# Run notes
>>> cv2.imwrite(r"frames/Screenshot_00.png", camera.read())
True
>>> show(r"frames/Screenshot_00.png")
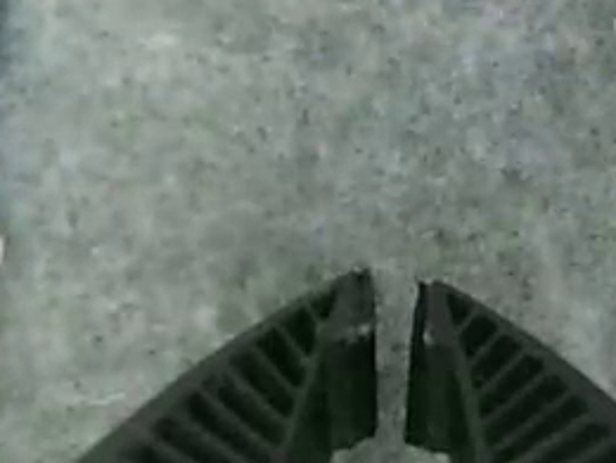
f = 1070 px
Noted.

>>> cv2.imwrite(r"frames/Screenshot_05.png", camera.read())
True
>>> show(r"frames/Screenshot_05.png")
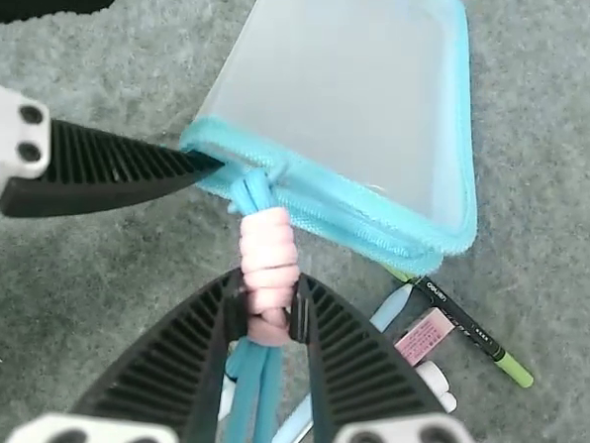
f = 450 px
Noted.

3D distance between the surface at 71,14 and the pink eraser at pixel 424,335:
28 centimeters.
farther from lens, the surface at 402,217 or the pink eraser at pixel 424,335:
The pink eraser at pixel 424,335.
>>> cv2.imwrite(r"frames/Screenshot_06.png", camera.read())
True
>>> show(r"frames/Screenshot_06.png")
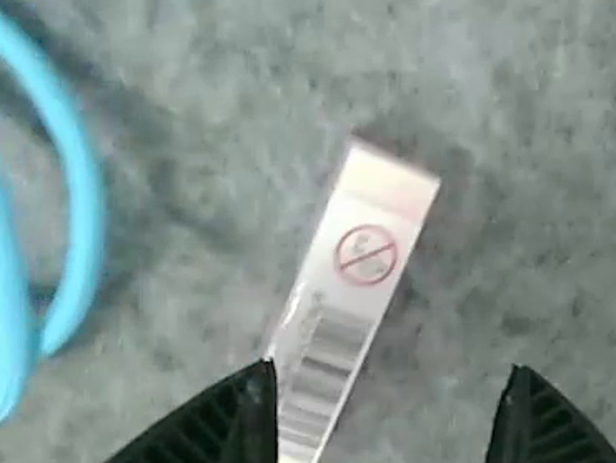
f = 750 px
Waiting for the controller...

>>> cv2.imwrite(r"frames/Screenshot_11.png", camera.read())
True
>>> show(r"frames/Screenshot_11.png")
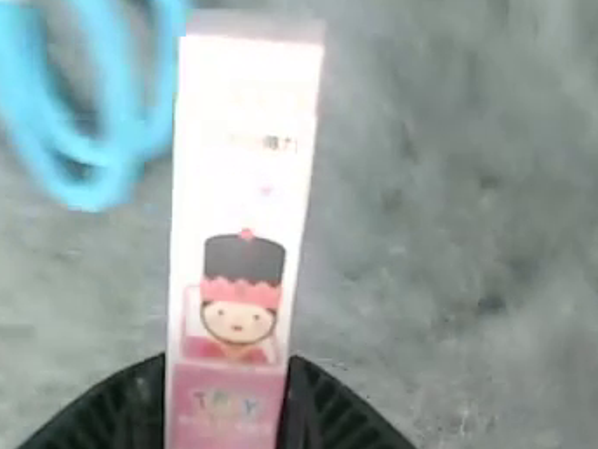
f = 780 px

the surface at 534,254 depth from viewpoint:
21 centimeters.
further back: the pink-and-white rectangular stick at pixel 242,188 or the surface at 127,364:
The surface at 127,364.
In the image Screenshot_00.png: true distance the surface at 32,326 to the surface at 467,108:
7 centimeters.
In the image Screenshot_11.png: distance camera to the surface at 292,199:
11 centimeters.
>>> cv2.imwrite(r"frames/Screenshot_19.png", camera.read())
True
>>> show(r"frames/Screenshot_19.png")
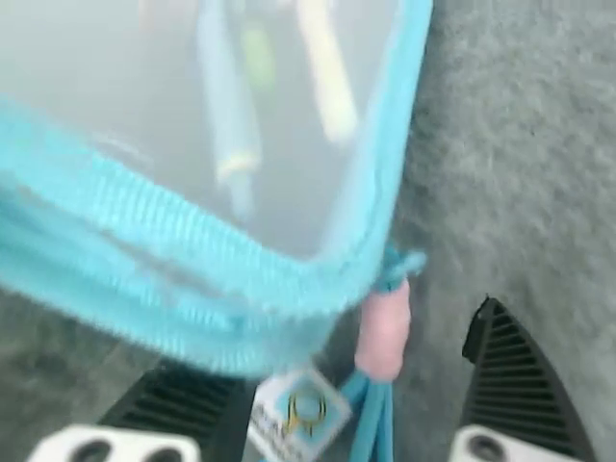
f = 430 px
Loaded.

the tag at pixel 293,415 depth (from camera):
16 centimeters.
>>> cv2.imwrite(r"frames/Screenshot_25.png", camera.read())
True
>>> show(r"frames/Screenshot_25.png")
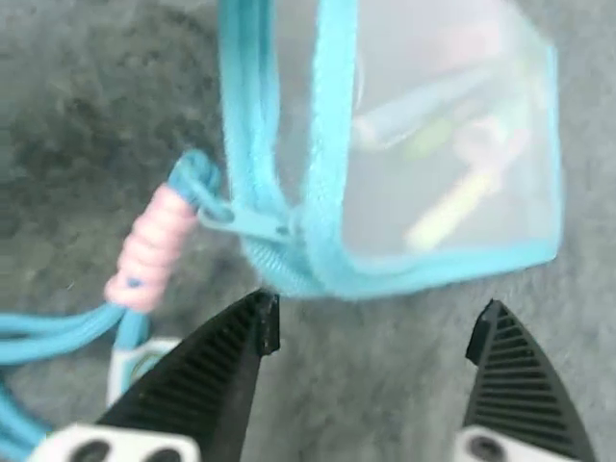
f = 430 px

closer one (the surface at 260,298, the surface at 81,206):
The surface at 260,298.
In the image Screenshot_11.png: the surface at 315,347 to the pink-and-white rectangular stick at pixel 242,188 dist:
11 centimeters.
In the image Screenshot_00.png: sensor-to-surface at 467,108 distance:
17 centimeters.
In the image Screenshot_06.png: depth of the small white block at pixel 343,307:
15 centimeters.
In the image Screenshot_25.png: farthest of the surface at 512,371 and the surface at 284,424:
The surface at 284,424.
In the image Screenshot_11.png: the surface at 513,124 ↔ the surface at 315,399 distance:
11 centimeters.
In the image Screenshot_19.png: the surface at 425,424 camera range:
15 centimeters.
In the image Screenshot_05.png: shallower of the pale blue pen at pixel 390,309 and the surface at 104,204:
The surface at 104,204.
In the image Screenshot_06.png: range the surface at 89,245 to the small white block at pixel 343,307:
5 centimeters.
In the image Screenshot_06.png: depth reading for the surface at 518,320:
15 centimeters.
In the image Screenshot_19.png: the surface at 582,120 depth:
17 centimeters.
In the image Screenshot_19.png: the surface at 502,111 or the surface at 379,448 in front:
The surface at 379,448.
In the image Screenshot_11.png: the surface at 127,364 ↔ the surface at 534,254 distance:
11 centimeters.
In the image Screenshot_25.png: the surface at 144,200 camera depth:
19 centimeters.
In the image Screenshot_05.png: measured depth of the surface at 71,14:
26 centimeters.
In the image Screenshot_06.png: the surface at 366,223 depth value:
15 centimeters.
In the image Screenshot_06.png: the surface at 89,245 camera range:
14 centimeters.
